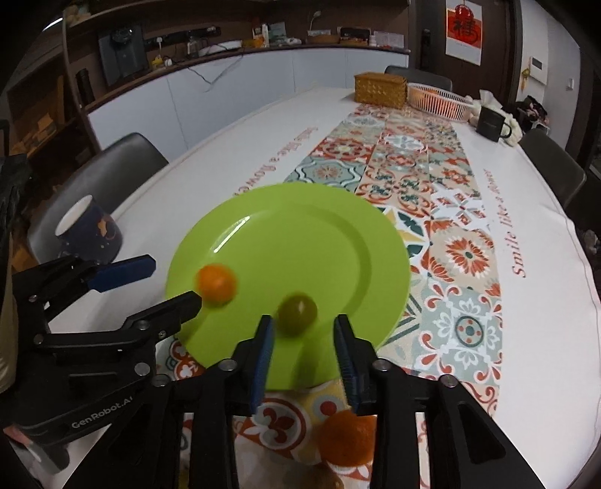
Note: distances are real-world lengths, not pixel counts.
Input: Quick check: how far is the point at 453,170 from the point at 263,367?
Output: Around 0.416 m.
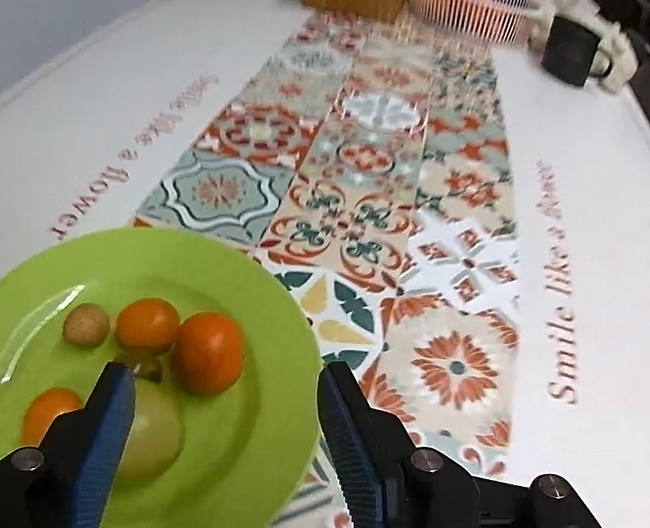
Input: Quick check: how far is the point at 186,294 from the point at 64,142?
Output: Around 0.235 m.
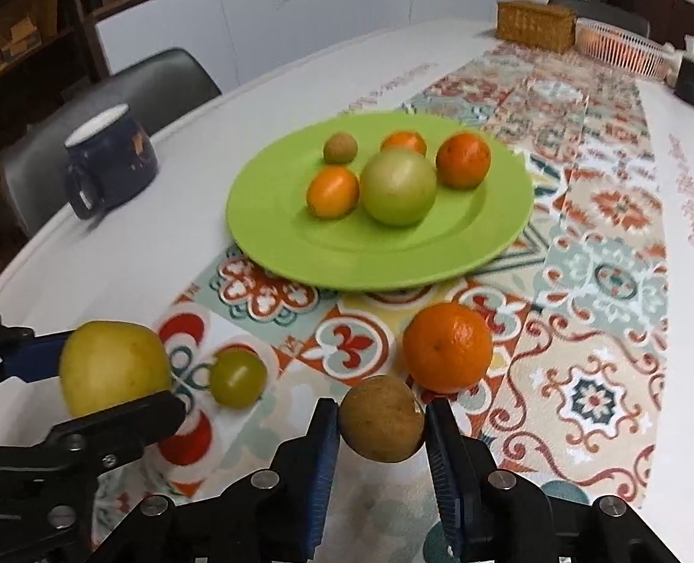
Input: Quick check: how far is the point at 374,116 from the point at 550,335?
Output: Around 0.253 m.
